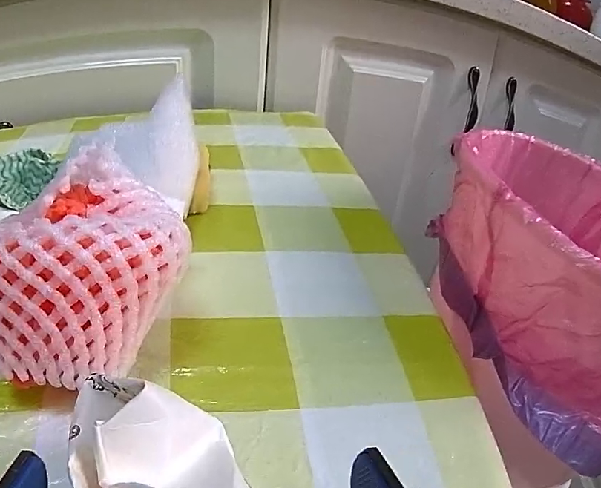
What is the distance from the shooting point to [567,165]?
371mm

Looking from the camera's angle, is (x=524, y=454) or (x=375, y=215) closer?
(x=524, y=454)

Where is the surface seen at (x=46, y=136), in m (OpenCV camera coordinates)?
(-0.252, -0.124, 0.414)

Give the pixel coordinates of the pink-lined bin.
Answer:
(590,296)

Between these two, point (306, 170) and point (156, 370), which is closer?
point (156, 370)

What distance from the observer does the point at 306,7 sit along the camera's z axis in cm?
47.0

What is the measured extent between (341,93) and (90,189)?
432mm

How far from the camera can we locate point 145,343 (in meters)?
0.20

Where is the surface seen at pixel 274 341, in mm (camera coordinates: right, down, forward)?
(-12, 47, 219)

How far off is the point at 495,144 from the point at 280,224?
0.646 feet

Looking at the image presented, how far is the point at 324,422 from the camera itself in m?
0.18

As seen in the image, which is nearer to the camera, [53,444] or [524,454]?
[53,444]

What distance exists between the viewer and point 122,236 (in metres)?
0.15

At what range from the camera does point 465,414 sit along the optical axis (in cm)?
20.0

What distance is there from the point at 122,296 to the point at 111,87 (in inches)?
16.00

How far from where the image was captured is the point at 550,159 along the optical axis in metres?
0.37

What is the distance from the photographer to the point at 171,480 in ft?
0.29

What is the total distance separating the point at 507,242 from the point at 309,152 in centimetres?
22.8
